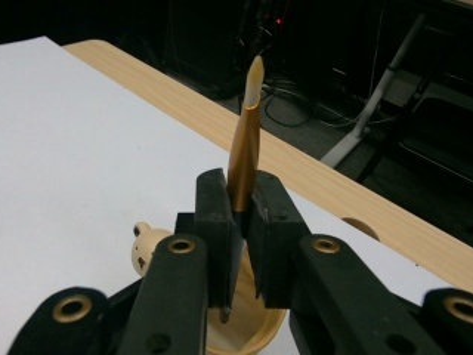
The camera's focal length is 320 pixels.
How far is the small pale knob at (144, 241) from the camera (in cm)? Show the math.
Real size ~ 2.0 cm
Endpoints: (131, 262), (154, 228)
Size in the image = sqrt((154 - 131)**2 + (262 - 228)**2) = 41 px
Distance = focal length * real size / size in the image = 320 * 2.0 / 41 = 15.6 cm
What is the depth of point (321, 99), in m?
1.880
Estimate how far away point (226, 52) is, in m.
1.561
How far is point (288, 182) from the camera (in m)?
0.380
